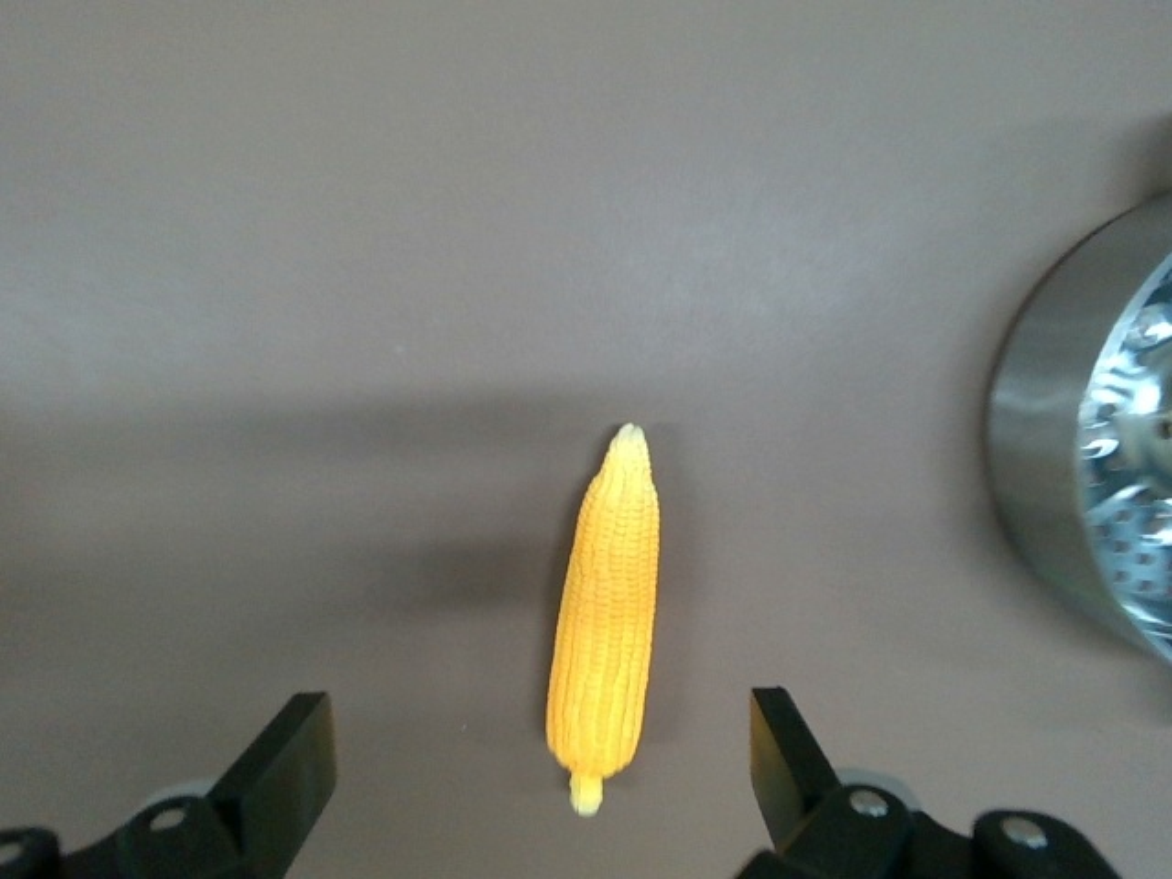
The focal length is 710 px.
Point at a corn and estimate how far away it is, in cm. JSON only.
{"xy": [608, 596], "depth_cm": 34.2}
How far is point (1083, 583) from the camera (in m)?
0.309
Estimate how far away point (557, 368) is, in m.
0.361
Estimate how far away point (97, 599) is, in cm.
39.0
